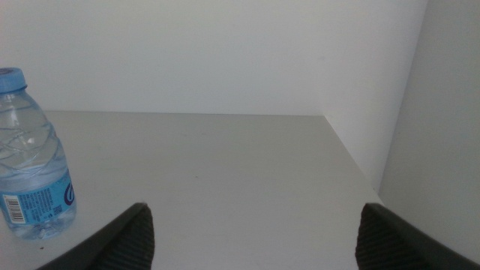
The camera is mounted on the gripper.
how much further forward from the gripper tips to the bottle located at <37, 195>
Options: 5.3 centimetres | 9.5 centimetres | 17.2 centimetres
17.2 centimetres
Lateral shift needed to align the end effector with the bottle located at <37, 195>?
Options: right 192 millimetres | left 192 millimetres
left 192 millimetres
